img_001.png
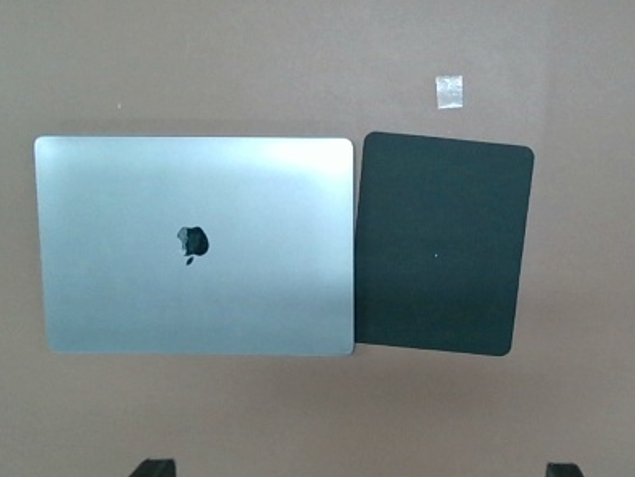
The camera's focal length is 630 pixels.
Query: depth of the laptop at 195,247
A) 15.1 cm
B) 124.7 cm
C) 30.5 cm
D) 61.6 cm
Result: D) 61.6 cm
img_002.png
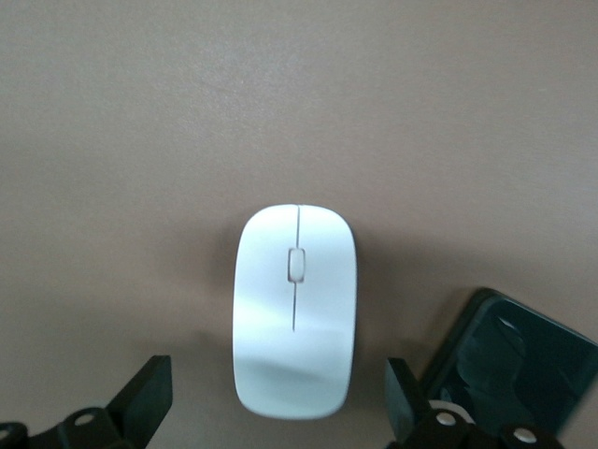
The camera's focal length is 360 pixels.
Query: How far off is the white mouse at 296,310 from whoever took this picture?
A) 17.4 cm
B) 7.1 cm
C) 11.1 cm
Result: A) 17.4 cm
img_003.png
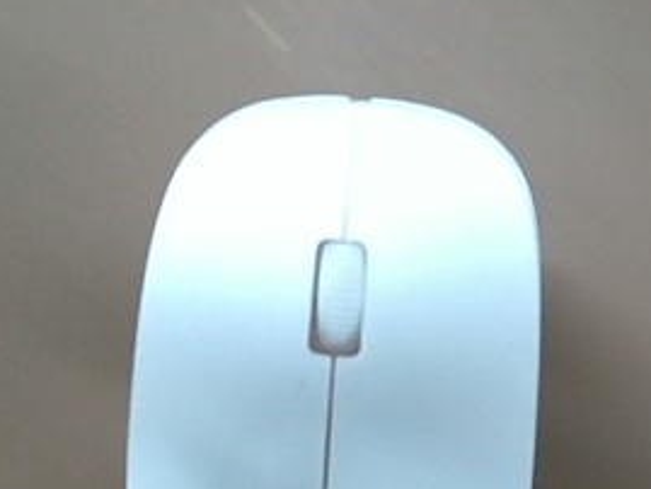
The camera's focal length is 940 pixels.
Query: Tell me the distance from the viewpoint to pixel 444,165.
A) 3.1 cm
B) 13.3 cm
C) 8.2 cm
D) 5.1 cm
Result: B) 13.3 cm
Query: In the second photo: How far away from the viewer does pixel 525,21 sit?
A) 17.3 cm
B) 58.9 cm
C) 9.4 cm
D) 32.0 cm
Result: A) 17.3 cm
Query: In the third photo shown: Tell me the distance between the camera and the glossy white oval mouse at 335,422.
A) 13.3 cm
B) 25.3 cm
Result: A) 13.3 cm
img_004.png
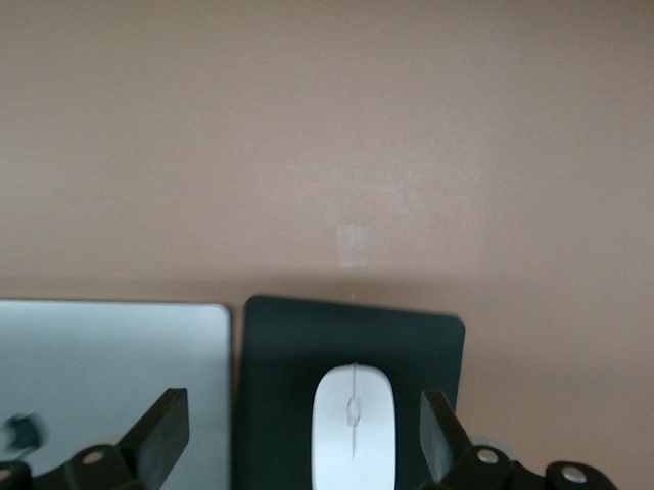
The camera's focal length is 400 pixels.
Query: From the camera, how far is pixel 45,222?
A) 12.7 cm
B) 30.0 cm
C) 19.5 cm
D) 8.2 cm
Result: B) 30.0 cm
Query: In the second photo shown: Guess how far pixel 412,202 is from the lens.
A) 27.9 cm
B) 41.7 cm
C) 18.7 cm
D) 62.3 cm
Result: C) 18.7 cm
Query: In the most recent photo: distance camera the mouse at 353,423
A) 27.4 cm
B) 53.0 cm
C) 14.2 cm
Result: A) 27.4 cm
